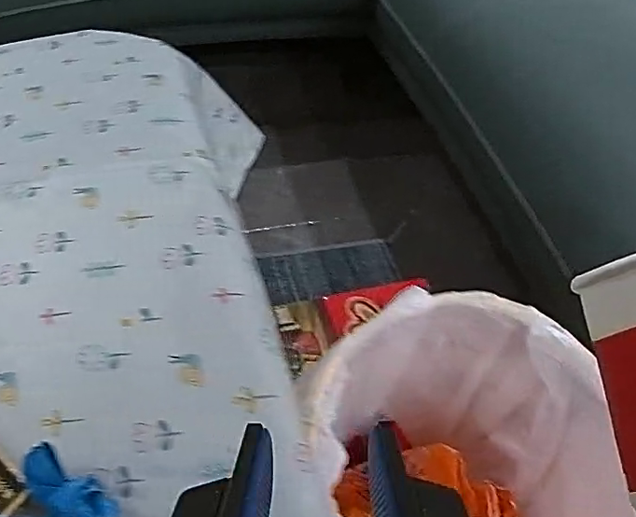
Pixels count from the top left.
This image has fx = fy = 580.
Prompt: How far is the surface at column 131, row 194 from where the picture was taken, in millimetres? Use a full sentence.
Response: The surface at column 131, row 194 lies at roughly 346 millimetres from the camera.

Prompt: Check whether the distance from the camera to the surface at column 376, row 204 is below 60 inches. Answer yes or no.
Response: Yes.

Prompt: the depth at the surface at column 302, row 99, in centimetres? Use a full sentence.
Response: The z-distance from the camera to the surface at column 302, row 99 is 115.9 centimetres.

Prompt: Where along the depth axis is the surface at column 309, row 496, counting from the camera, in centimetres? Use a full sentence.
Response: Along the camera's viewing axis, the surface at column 309, row 496 is 25.0 centimetres out.

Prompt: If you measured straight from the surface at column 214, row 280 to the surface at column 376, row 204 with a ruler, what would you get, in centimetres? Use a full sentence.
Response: The Euclidean distance from the surface at column 214, row 280 to the surface at column 376, row 204 measures 72.1 centimetres.

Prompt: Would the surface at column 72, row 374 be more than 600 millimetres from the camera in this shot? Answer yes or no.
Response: No.

